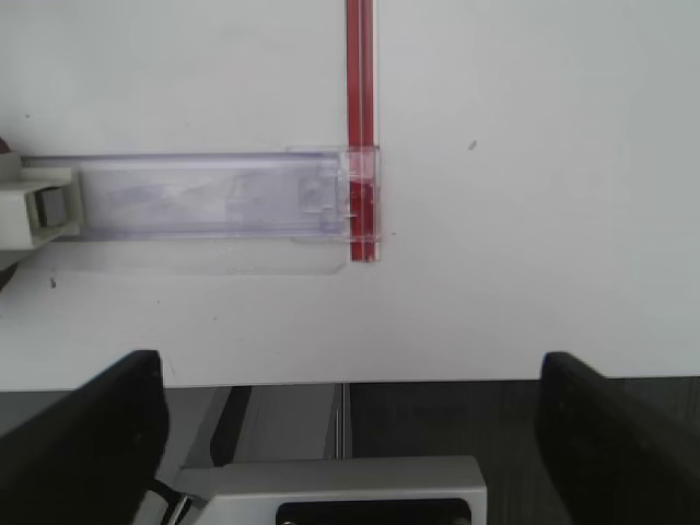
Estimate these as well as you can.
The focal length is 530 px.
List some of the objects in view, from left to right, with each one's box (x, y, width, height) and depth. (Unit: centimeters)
1. white plastic device: [0, 153, 82, 117], 18.4 cm
2. red strip: [346, 0, 29, 261], 20.5 cm

